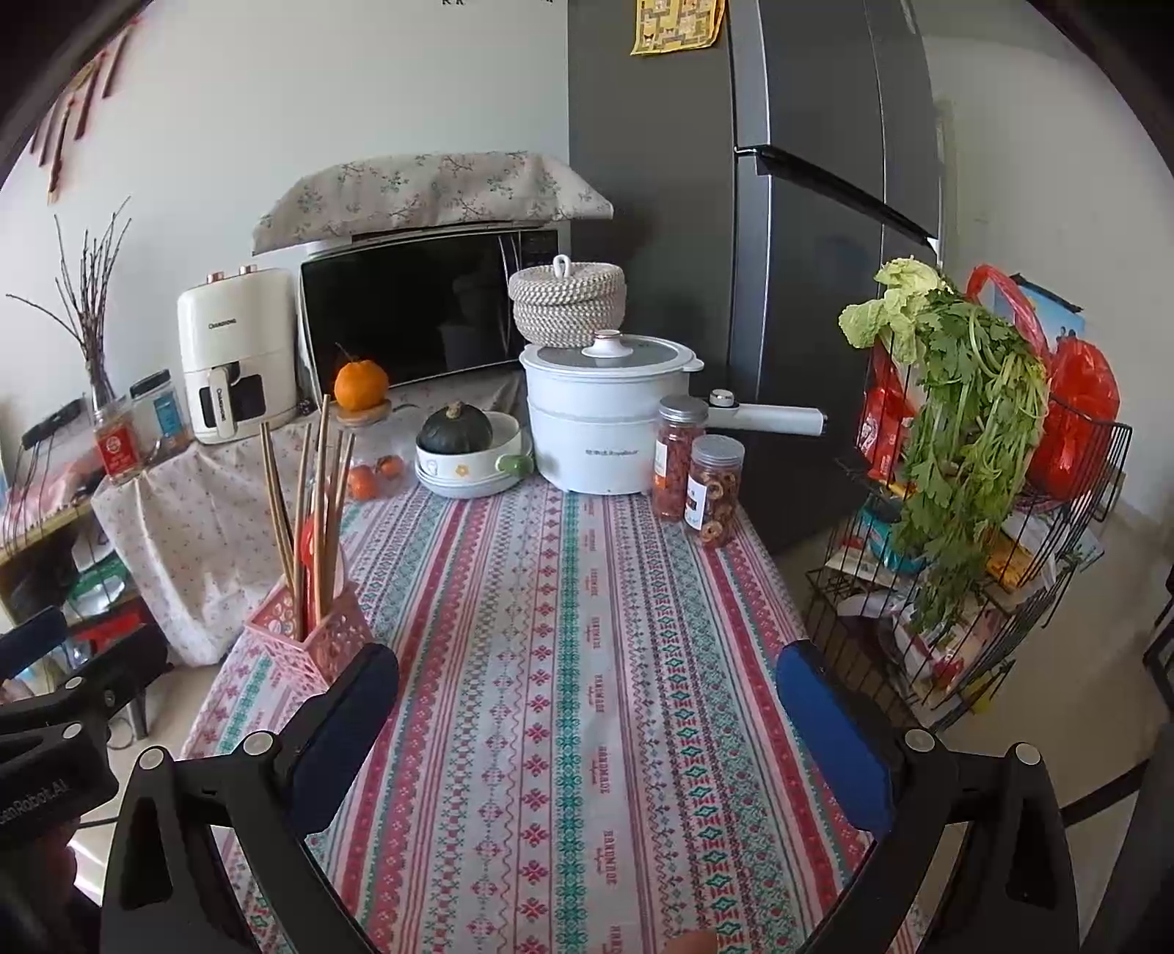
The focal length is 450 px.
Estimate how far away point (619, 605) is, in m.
0.444
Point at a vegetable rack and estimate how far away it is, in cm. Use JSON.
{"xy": [943, 674], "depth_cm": 36.2}
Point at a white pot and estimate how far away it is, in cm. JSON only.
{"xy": [593, 398], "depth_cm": 51.6}
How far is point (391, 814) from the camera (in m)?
0.250
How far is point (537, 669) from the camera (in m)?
0.374
